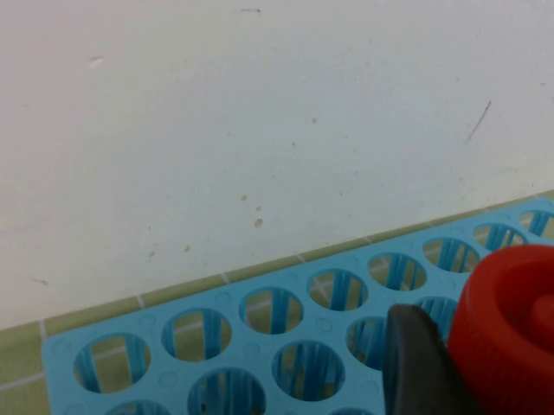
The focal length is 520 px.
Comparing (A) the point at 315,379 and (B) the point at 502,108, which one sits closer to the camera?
(A) the point at 315,379

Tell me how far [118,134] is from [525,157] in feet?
1.019

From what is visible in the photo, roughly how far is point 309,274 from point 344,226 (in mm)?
102

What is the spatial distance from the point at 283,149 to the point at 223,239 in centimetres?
7.0

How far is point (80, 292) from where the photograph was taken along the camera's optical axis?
309mm

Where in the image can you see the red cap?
(511, 328)

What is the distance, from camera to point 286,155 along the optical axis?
31.5 centimetres

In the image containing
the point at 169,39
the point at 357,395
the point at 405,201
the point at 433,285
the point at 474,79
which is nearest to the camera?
the point at 357,395

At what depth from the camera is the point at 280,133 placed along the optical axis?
11.94 inches

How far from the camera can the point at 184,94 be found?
26.4 cm

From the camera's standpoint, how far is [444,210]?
1.334ft

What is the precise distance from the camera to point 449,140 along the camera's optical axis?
1.202ft

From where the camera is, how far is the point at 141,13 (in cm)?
23.3

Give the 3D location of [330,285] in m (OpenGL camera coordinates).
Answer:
(0.034, -0.048, -0.342)

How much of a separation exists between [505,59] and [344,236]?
155 millimetres

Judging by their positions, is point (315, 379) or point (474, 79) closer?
point (315, 379)

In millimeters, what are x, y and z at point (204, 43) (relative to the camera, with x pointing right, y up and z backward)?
(-35, 81, -253)

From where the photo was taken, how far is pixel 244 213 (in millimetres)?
328
